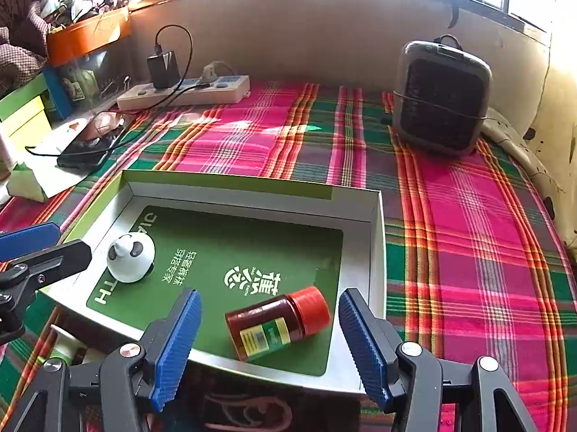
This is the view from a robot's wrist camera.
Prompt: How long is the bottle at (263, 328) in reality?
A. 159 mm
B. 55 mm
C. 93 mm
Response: B.

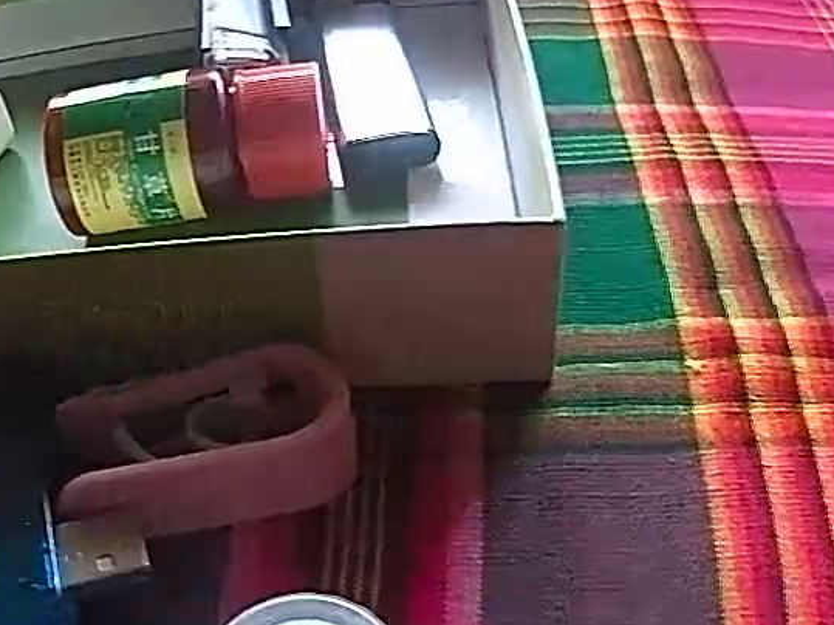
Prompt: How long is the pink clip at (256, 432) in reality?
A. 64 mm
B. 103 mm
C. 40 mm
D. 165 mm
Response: C.

